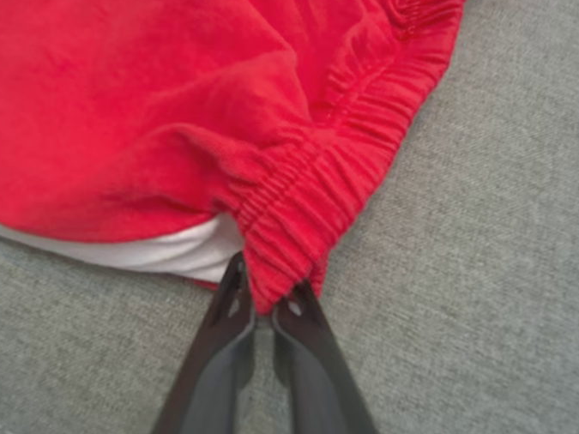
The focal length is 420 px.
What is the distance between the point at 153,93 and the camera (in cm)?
11.9

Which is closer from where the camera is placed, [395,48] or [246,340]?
[246,340]

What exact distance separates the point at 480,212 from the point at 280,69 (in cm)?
6.8

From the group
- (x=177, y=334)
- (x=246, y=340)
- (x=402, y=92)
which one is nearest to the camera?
(x=246, y=340)

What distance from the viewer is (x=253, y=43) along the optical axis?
0.12m

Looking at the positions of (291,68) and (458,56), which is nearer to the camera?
(291,68)

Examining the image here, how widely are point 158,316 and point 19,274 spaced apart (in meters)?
0.04

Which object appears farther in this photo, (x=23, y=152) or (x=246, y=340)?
(x=23, y=152)

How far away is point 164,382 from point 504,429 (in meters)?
0.08

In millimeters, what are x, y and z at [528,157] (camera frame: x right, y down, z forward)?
(70, -18, 131)

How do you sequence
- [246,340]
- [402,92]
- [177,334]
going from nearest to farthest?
[246,340]
[177,334]
[402,92]

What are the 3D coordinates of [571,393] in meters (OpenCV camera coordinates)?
(0.068, 0.043, 0.106)

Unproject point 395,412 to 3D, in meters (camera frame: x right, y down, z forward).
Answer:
(0.025, 0.046, 0.100)

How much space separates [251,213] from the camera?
10.1 centimetres

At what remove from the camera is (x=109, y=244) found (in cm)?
10.5

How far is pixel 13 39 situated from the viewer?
4.86 inches

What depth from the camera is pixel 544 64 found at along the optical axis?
0.15 m

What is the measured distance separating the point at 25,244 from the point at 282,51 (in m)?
0.09

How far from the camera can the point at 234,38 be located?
12.0 centimetres

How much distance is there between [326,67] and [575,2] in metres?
0.11

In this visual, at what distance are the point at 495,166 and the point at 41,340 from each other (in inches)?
5.24

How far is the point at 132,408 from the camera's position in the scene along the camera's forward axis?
3.77 inches

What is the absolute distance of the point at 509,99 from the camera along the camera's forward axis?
5.50 inches
